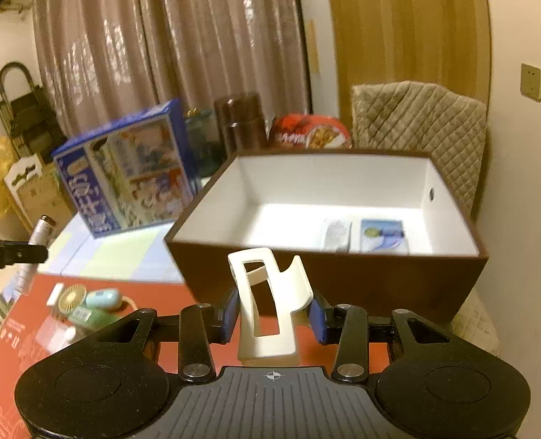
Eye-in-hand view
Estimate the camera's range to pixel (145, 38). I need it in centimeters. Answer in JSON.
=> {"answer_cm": 113.2}
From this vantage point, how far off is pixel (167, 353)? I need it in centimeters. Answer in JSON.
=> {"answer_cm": 28.4}
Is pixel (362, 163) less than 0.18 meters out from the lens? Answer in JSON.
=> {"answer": false}
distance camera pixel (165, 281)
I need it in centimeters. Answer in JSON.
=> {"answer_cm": 38.9}
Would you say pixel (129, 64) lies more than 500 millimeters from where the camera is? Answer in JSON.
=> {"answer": true}
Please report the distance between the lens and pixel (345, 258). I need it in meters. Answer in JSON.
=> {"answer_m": 0.223}
